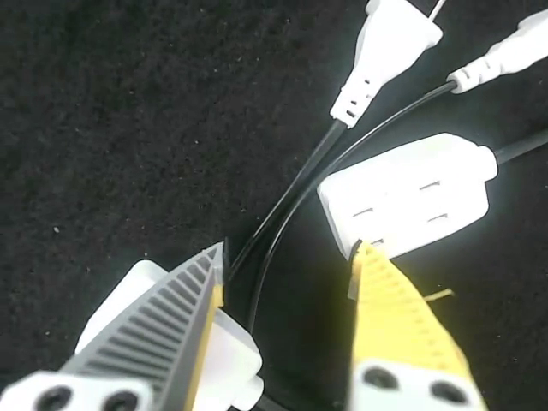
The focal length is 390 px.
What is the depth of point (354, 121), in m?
0.125
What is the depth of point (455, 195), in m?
0.119
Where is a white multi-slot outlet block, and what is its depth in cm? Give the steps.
Position in the image: (407, 195)
Endpoints: (331, 227), (495, 162)
Span in the image = sqrt((495 - 331)**2 + (227 - 162)**2) = 176 px
Real span ~ 5.6 cm
Distance = focal length * real span / span in the image = 390 * 5.6 / 176 = 12.4 cm
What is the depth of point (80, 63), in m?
0.117
